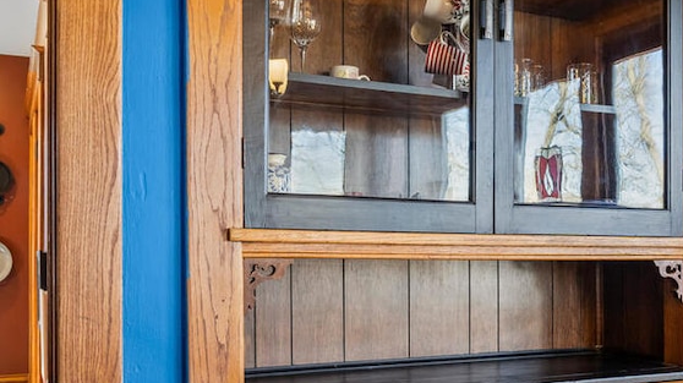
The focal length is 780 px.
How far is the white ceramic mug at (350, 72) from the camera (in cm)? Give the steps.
Endpoints: (330, 72), (369, 77)
Physical size ≈ 9.4 cm
Apparent size = √((369 − 330)² + (77 − 72)²) = 39 px
Distance from the camera = focal length × physical size / apparent size = 780 × 9.4 / 39 = 188.0 cm
